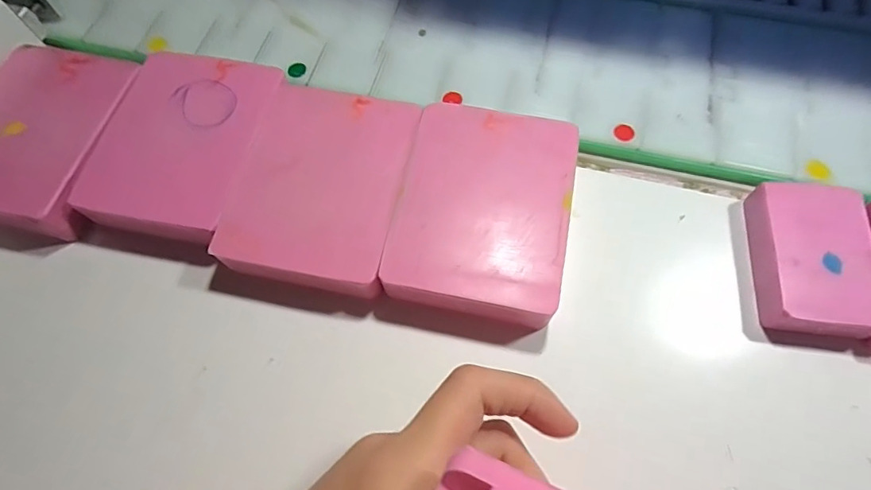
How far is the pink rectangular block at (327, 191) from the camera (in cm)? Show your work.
Endpoints: (338, 93), (291, 282)
Physical size ≈ 9.7 cm
Size in the image = √((338 − 291)² + (282 − 93)²) = 195 px
Focal length ≈ 490 px
Distance from the camera = focal length × physical size ÷ size in the image = 490 × 9.7 ÷ 195 = 24.4 cm
